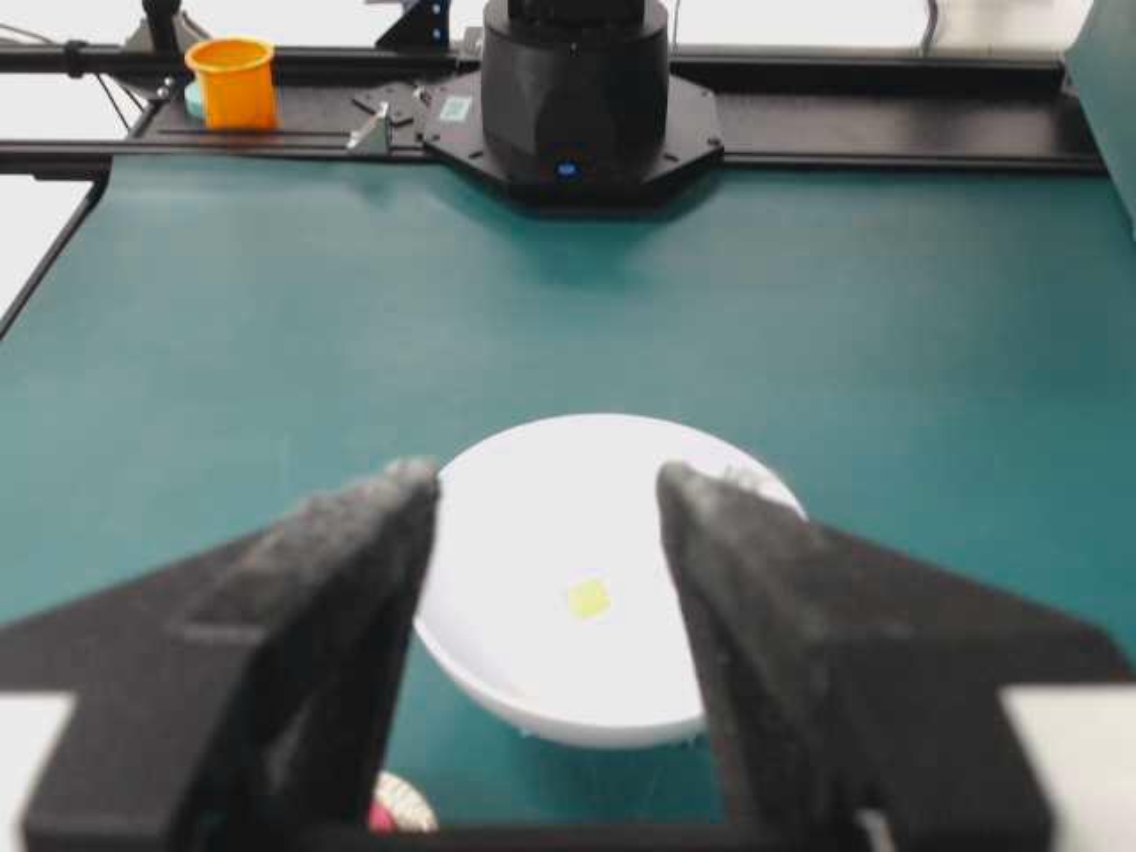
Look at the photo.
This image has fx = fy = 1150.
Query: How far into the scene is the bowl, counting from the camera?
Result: 0.476 m
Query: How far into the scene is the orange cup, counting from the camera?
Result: 0.824 m
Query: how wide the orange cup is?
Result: 0.060 m
